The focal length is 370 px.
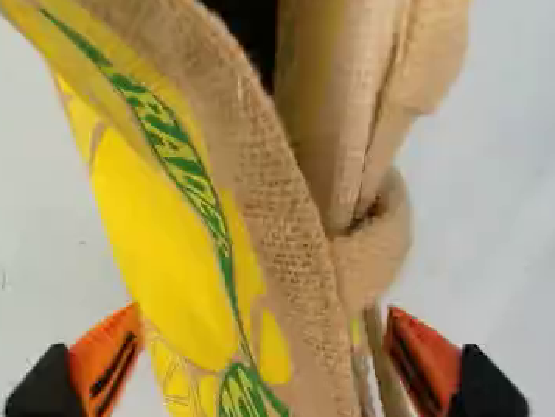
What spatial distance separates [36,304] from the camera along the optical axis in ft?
1.16

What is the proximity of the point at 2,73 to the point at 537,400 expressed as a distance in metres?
0.72

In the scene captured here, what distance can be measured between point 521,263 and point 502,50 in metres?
0.24

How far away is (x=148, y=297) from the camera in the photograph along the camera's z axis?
0.28m

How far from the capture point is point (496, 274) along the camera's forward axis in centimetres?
43.8

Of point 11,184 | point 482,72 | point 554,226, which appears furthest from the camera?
point 554,226

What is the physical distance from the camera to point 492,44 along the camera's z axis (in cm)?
38.6

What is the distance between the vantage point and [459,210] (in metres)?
0.41

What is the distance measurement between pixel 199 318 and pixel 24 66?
0.27m

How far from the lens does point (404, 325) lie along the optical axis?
163 millimetres

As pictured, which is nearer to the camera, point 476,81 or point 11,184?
point 11,184

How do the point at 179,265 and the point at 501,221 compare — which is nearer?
the point at 179,265

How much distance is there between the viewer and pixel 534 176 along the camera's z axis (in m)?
0.42

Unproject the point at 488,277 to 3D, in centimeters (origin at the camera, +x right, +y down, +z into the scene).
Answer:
(24.8, 8.3, 43.7)

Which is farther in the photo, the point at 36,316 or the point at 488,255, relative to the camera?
the point at 488,255

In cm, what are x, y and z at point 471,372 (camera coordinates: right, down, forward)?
(7.0, 5.9, 12.9)

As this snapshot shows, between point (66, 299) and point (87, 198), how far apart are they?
0.11m

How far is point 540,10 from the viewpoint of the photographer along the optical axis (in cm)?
38.8

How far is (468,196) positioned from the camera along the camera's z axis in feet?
1.35

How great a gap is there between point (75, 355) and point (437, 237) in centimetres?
38.0

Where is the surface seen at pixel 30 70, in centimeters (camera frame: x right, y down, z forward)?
(-21.3, -11.7, 32.4)

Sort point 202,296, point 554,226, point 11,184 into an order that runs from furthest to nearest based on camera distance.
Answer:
point 554,226 → point 11,184 → point 202,296

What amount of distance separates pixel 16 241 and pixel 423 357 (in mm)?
367
